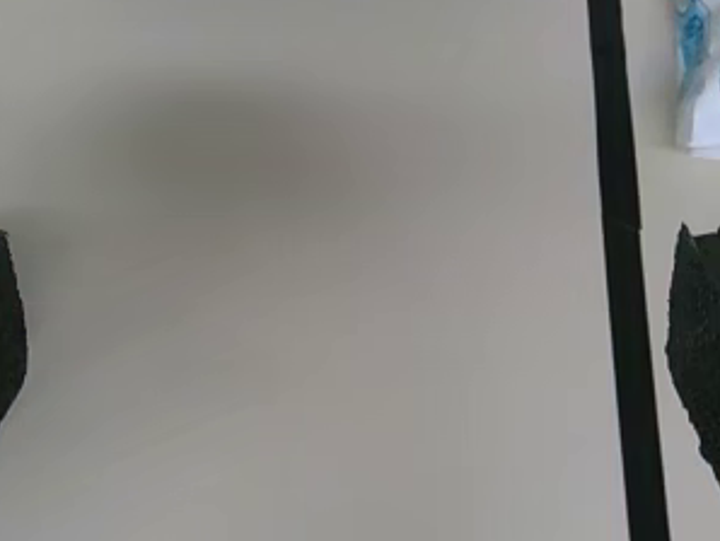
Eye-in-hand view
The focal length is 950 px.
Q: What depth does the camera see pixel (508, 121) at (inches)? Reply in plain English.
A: The distance between the lens and pixel (508, 121) is 19.3 inches.
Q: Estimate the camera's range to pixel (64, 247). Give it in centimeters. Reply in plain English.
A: Pixel (64, 247) has a depth from the camera of 47.5 centimeters.
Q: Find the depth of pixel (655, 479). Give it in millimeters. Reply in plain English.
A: Pixel (655, 479) sits 424 millimeters from the camera.
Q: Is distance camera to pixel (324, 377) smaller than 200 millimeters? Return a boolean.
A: False
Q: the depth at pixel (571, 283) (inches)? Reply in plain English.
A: The distance between the lens and pixel (571, 283) is 18.0 inches.
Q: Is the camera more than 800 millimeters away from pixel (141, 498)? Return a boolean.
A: False
